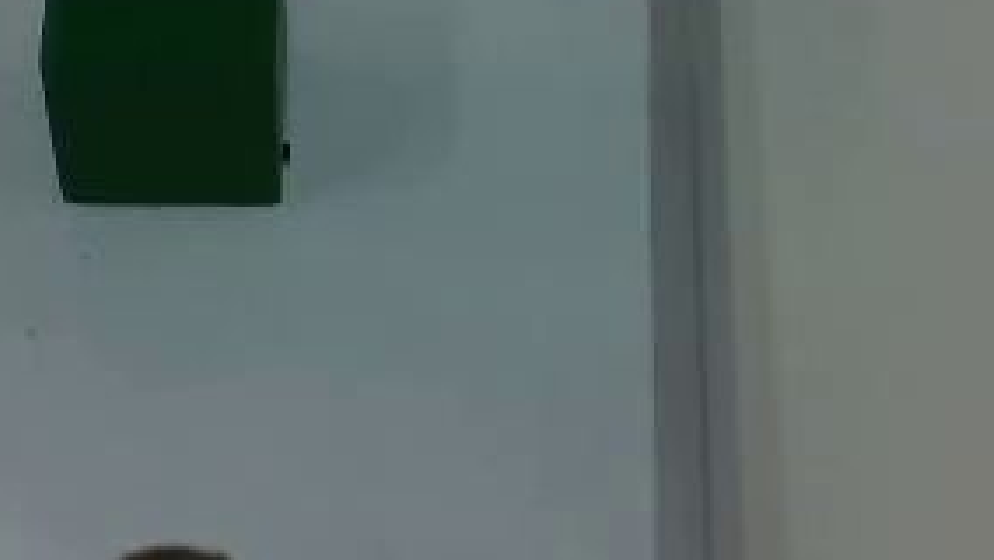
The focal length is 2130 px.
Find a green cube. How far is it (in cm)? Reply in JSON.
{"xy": [162, 26], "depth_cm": 43.7}
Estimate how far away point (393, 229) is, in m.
0.467
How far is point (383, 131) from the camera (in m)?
0.485
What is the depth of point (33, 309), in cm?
45.6
